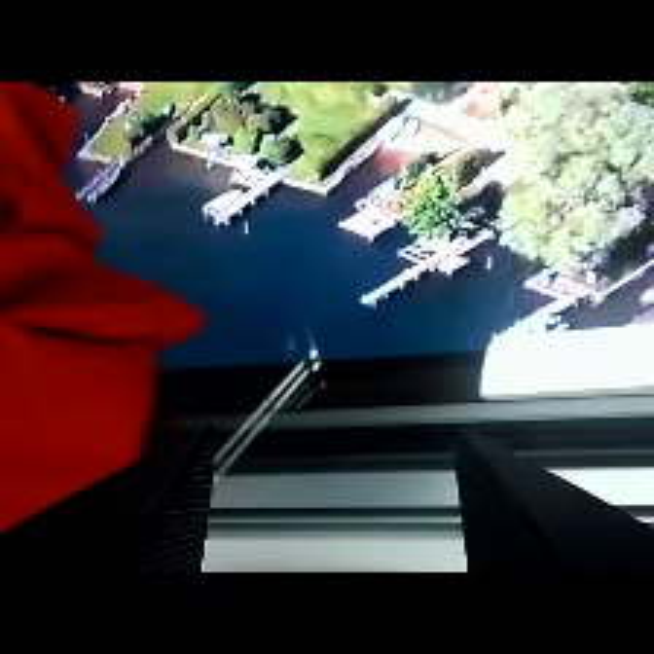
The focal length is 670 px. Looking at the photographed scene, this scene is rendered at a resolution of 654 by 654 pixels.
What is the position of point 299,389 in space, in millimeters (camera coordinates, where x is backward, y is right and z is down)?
(-427, 10, 17)

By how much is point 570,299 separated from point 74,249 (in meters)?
0.304

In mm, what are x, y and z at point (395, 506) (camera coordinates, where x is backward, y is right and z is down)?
(-432, 72, 93)

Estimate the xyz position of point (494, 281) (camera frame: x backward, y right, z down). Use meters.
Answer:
(-0.385, 0.121, -0.047)

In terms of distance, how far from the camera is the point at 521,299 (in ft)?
1.264

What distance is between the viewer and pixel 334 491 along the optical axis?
0.440 metres

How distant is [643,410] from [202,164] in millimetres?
296

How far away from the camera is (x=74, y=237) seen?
431mm

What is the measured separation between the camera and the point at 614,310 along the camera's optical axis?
1.235 ft

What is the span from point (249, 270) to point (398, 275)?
0.297 feet

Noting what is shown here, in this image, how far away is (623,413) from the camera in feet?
1.277

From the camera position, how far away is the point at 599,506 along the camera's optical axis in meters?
0.126

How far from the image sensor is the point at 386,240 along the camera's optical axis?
1.284 ft

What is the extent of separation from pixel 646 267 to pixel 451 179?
11.6 cm

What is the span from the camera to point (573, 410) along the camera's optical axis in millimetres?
395

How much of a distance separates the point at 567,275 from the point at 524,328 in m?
0.037

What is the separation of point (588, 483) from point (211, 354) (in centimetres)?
24.3

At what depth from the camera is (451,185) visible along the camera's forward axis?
1.237 ft
